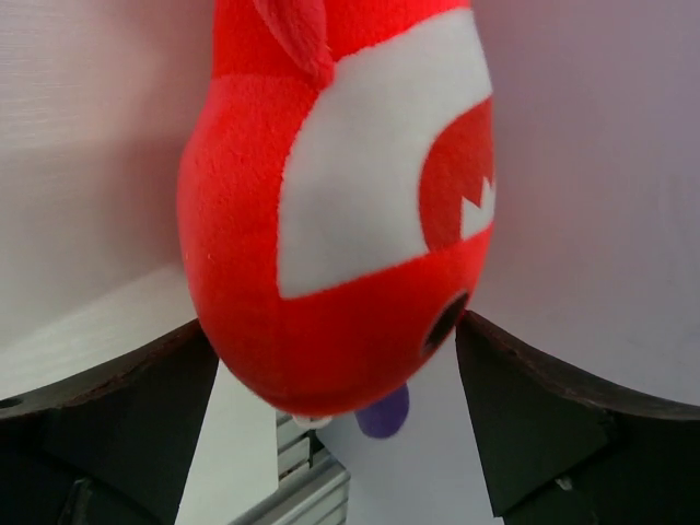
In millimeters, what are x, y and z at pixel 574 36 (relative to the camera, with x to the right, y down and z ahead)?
(68, -70, 131)

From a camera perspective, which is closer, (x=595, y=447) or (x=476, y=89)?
(x=595, y=447)

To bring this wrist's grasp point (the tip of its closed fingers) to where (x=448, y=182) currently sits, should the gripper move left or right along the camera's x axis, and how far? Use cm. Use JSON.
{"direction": "right", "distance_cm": 2.8}

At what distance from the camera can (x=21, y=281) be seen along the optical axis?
13.9 cm

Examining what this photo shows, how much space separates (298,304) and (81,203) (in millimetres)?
93

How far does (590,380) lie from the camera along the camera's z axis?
8.6cm

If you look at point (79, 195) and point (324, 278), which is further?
point (79, 195)

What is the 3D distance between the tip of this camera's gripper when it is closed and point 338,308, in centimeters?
4.9

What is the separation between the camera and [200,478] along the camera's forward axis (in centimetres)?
24.5

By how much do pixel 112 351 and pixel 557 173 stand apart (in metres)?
0.181

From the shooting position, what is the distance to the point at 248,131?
3.55 inches

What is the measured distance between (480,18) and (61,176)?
149mm

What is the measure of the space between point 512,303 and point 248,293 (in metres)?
0.120

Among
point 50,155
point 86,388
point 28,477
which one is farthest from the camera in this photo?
point 50,155

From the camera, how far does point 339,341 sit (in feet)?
0.338

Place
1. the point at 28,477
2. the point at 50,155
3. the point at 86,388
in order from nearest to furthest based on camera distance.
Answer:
the point at 28,477, the point at 86,388, the point at 50,155

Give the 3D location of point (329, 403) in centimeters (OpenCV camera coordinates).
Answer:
(-0.6, 3.4, 10.8)

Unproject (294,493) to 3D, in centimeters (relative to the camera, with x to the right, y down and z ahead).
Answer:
(-4.3, 17.3, 32.6)

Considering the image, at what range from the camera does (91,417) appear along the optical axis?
74 mm

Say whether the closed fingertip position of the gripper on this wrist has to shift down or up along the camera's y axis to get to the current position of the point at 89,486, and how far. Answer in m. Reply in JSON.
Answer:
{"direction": "down", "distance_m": 0.019}

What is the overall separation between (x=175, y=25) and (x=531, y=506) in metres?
0.165

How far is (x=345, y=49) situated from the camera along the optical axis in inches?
3.44

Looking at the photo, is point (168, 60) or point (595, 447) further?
point (168, 60)

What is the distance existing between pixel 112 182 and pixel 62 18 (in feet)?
0.159

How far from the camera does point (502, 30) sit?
145 mm

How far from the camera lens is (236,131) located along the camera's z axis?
0.297 feet

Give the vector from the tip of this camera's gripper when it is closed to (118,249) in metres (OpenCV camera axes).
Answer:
(-0.080, -0.025, 0.008)
